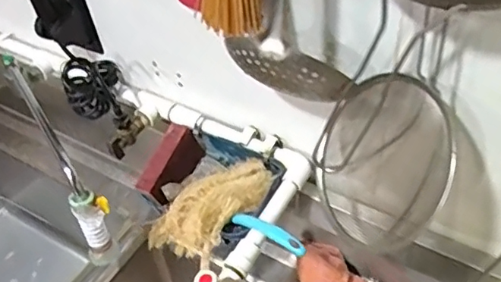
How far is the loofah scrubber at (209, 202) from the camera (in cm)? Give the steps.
Opposite edges: (172, 249), (261, 160)
True size: about 15.9 cm
Apparent size = sqrt((261 - 172)^2 + (249 - 160)^2) = 126 px
Focal length: about 530 px
Depth = focal length * true size / apparent size = 530 * 15.9 / 126 = 66.9 cm
